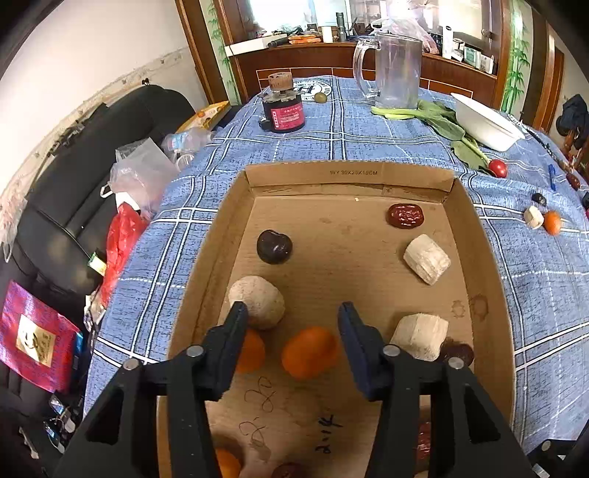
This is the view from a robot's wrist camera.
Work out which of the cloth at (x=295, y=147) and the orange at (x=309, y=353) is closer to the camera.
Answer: the orange
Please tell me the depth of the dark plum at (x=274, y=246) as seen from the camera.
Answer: 16.4 centimetres
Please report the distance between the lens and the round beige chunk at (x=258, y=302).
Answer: 12.9 centimetres
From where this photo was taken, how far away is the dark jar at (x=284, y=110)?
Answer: 27.4 centimetres
